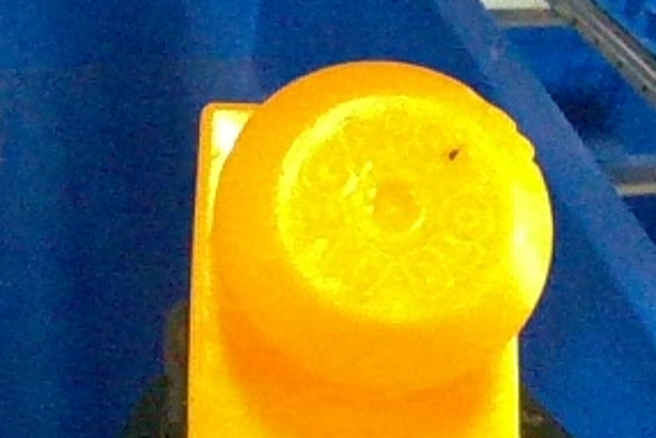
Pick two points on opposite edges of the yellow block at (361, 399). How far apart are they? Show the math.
Actual size ≈ 2.8 cm
Opposite edges: (189, 399), (517, 399)
Size in the image = 517 - 189 = 328 px
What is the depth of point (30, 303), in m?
0.433
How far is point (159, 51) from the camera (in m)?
0.566
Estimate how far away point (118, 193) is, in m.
0.492
